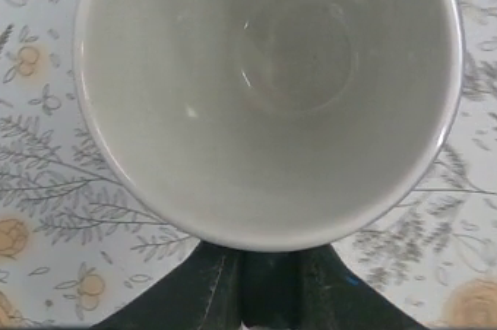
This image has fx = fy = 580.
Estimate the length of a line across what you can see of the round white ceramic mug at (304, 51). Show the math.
Real size ≈ 6.8 cm
Endpoints: (75, 51), (462, 51)
Size in pixels = 462 - 75 = 387 px
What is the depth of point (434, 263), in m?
0.285
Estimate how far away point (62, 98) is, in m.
0.264
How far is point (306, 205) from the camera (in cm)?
11.3
